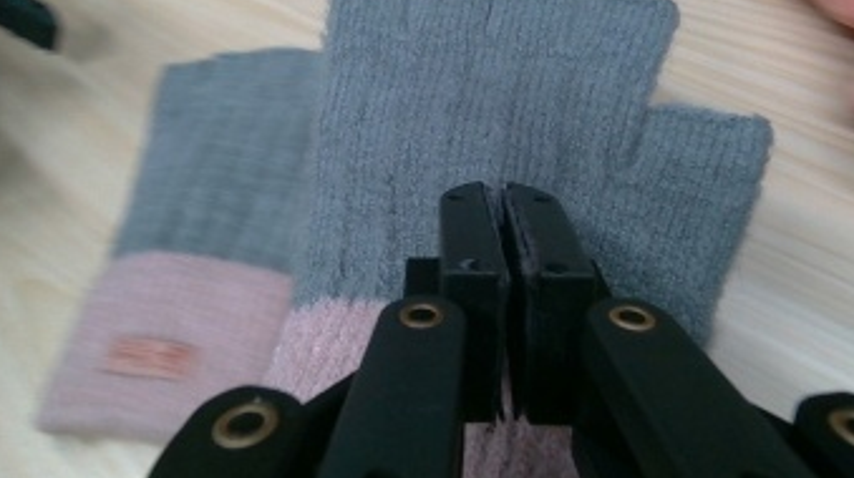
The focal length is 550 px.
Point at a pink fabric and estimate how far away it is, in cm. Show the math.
Position in the image: (172, 343)
Edges: (153, 439), (177, 254)
Apparent size = √((177 − 153)² + (439 − 254)²) = 187 px
Real size ≈ 5.8 cm
Depth = focal length × real size ÷ apparent size = 550 × 5.8 ÷ 187 = 17.1 cm
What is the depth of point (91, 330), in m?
0.178
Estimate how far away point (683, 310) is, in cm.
11.1
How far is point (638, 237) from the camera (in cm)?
11.7
